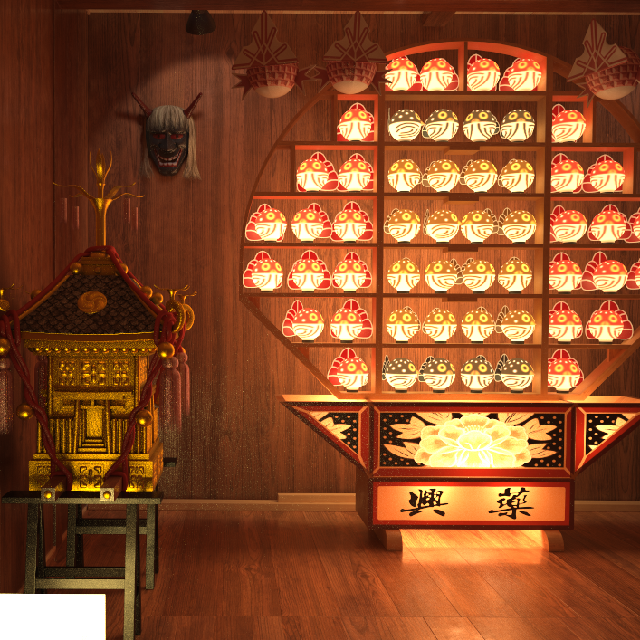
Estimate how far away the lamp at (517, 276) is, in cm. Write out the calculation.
Edges: (525, 262), (504, 287)
Actual span ≈ 14.6 cm
Span in the image = √((525 - 504)² + (287 - 262)²) = 33 px
Focal length ≈ 800 px
Distance from the camera = focal length · actual span / span in the image = 800 · 14.6 / 33 = 353.9 cm
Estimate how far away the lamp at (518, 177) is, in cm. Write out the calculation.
Edges: (498, 175), (534, 175)
Actual span ≈ 15.9 cm
Span in the image = 534 - 498 = 36 px
Distance from the camera = focal length · actual span / span in the image = 800 · 15.9 / 36 = 353.3 cm
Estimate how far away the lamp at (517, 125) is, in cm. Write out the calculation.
Edges: (500, 126), (534, 126)
Actual span ≈ 15.2 cm
Span in the image = 534 - 500 = 34 px
Distance from the camera = focal length · actual span / span in the image = 800 · 15.2 / 34 = 357.6 cm
